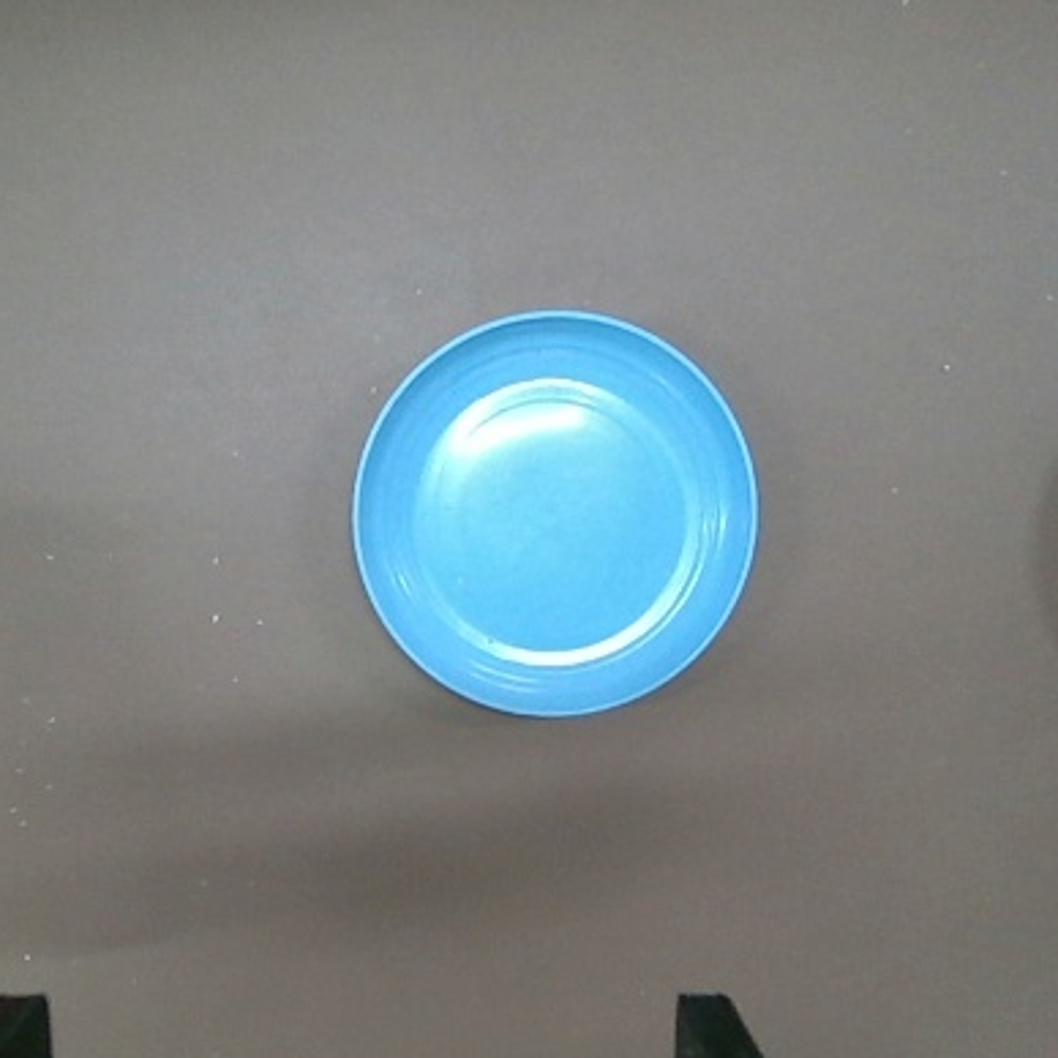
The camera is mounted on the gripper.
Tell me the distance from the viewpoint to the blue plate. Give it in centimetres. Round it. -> 53 centimetres
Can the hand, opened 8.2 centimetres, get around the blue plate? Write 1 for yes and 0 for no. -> 0
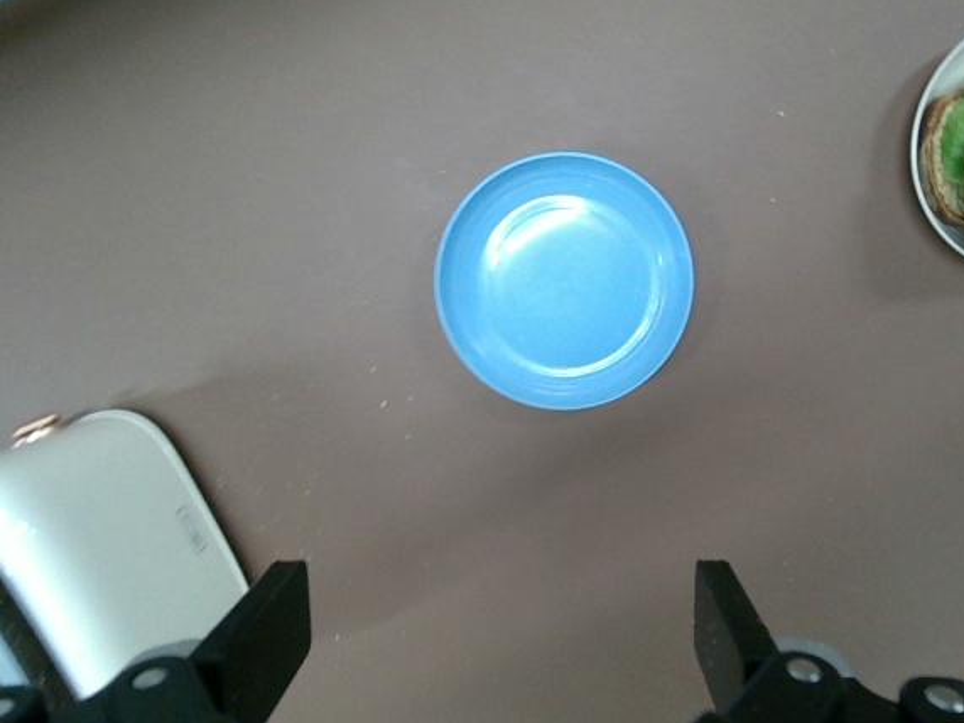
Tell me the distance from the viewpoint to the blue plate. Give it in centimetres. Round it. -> 52 centimetres
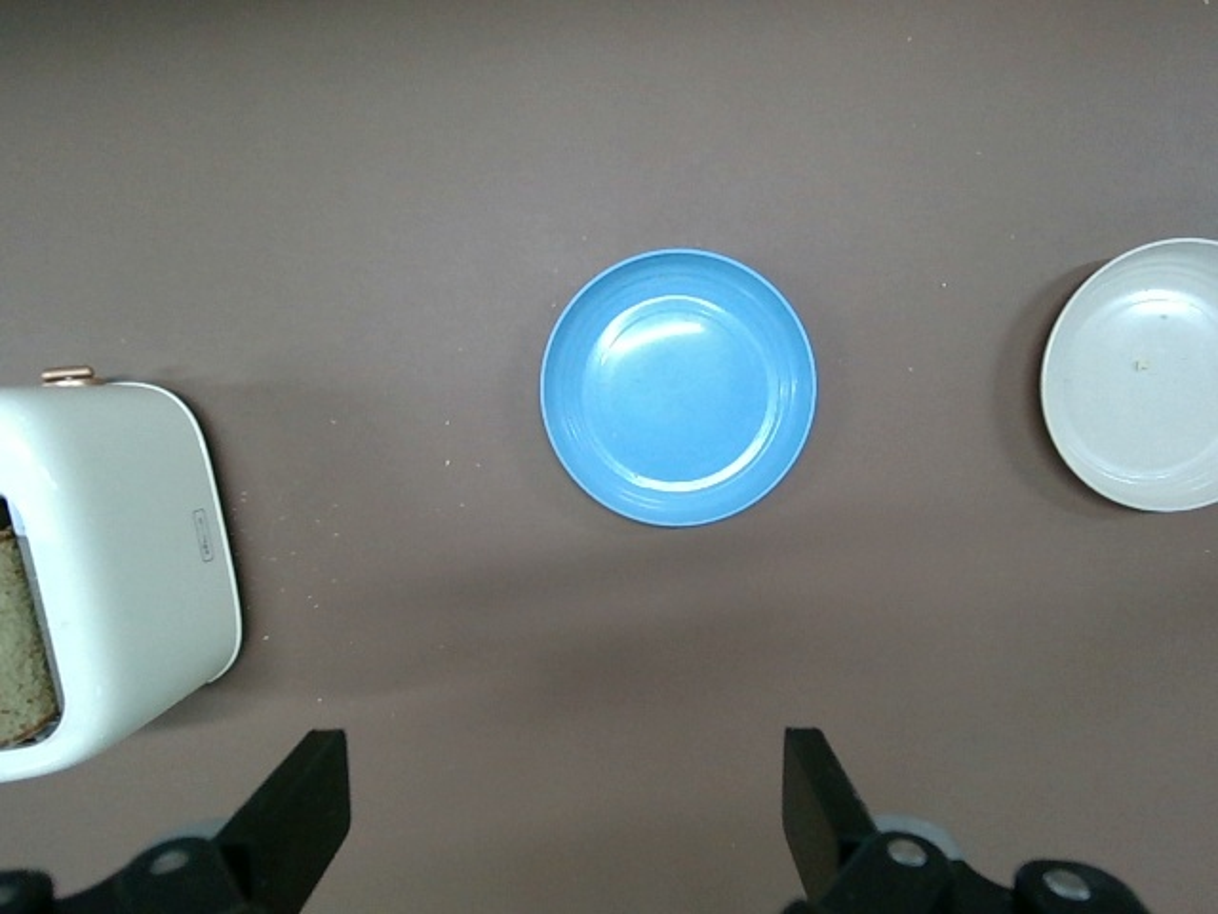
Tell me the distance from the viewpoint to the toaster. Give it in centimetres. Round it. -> 43 centimetres
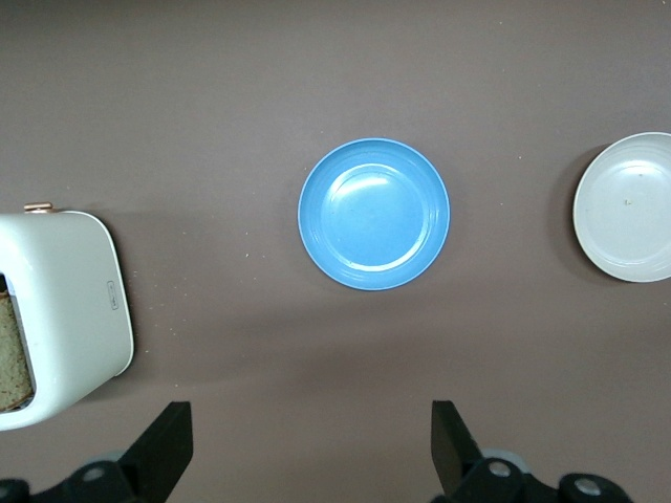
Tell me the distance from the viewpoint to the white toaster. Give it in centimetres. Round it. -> 43 centimetres
